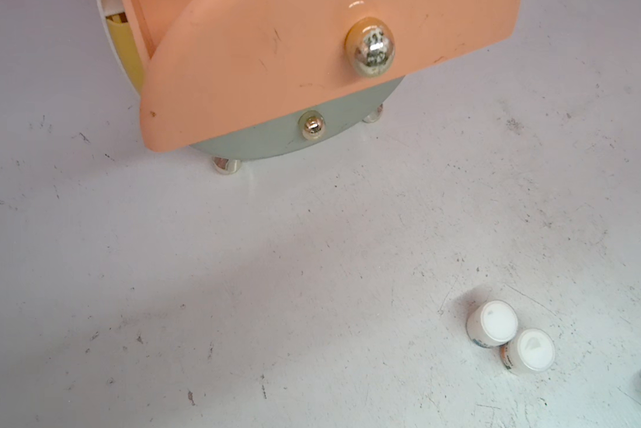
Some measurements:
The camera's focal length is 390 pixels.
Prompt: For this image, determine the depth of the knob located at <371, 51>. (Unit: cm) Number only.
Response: 17.1

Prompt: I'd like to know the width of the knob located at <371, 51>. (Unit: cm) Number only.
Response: 2.1

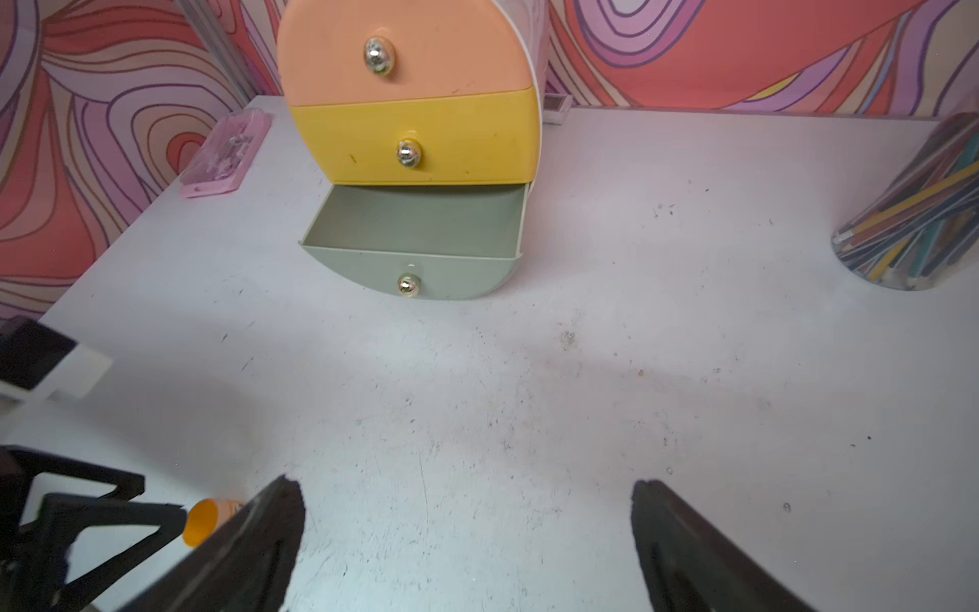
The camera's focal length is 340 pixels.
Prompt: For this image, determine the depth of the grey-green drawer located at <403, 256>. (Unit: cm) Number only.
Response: 32.3

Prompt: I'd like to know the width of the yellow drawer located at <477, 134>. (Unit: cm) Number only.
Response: 7.7

